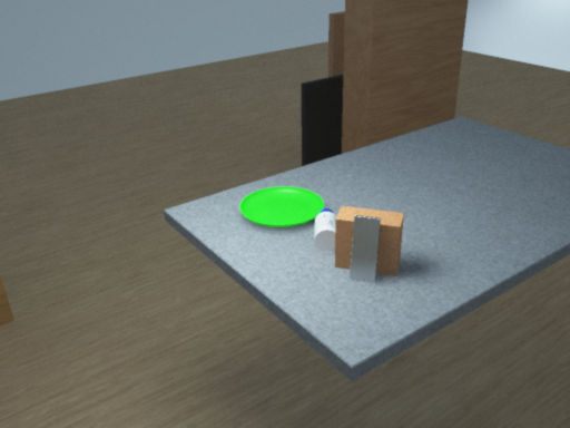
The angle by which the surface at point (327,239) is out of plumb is 0 degrees.
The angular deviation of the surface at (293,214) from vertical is 90 degrees.
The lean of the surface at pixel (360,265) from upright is 14 degrees.
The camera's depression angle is 28 degrees.
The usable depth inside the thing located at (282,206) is 17 mm.
